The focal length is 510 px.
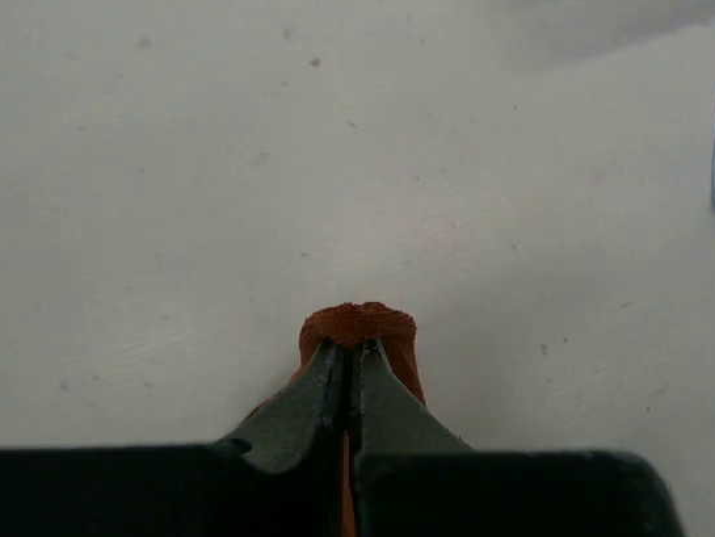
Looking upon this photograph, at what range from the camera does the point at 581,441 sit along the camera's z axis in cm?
31.1

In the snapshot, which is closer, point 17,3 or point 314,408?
point 314,408

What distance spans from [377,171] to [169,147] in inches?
5.12

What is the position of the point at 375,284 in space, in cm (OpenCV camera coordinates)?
(1.2, 1.0, 31.7)

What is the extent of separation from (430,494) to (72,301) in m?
0.330

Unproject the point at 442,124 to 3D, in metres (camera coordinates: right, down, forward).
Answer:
(0.055, -0.094, 0.326)

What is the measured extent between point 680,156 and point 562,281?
0.395 ft

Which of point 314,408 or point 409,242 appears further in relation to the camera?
point 409,242

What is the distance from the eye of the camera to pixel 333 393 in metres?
0.097

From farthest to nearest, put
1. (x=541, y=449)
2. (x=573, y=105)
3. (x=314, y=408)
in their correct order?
(x=573, y=105) → (x=541, y=449) → (x=314, y=408)

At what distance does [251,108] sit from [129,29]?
0.094m

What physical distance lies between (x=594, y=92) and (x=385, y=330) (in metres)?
0.280

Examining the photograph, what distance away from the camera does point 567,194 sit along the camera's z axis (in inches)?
12.77

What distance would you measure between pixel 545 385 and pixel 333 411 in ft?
0.851

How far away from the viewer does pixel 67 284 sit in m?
0.313

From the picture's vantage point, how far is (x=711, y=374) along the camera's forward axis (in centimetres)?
31.7

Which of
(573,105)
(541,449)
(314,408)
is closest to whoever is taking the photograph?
(314,408)

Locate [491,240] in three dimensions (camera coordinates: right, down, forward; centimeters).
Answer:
(8.5, -1.8, 32.1)

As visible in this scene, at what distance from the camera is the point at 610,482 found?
32 millimetres

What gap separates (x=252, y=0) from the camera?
1.085 ft

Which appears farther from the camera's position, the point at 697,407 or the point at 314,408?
the point at 697,407

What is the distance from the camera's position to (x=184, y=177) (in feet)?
1.049

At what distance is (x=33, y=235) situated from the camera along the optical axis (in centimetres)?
31.5
